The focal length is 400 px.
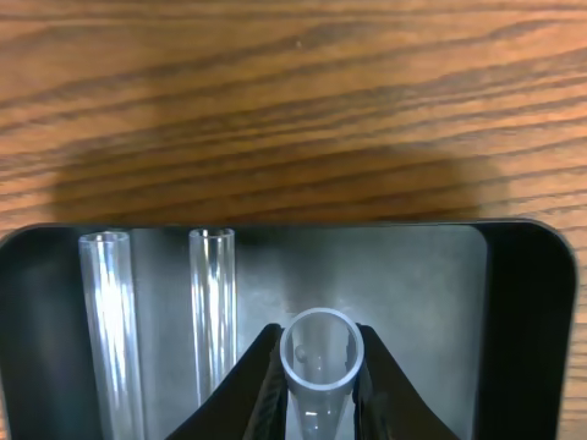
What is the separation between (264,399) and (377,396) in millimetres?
23

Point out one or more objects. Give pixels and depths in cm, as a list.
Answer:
- tray [516, 330]: 14.4 cm

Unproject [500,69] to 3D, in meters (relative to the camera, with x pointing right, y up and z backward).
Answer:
(0.083, 0.061, -0.154)

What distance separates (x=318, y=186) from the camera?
0.164 metres

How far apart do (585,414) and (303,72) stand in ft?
0.667

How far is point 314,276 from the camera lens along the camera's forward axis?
16.7 cm

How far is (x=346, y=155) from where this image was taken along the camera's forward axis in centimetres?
16.2

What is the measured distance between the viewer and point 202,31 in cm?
15.6

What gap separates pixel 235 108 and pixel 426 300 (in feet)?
0.365

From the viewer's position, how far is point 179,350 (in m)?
0.173

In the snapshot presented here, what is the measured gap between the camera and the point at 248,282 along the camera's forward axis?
0.547 ft

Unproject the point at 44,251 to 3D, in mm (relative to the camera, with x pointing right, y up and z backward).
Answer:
(-87, -11, -145)

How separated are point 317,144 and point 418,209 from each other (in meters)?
0.050

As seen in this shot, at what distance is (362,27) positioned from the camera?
15.4 centimetres

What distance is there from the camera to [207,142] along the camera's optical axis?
162 mm
